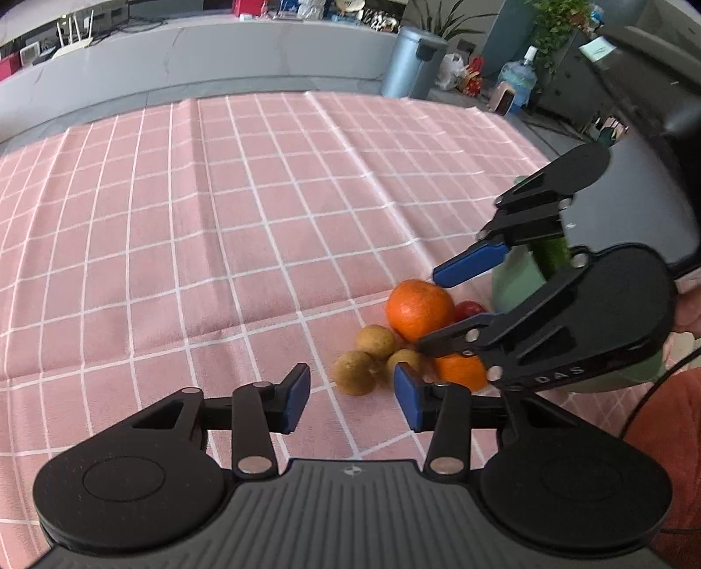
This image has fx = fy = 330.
Prompt: Which of these is closer to the viewer: the grey bin or point (95,275)?
Response: point (95,275)

Prompt: Give an estimate of the distance between point (351,281) and the pale green container at (517,280).
Response: approximately 119 millimeters

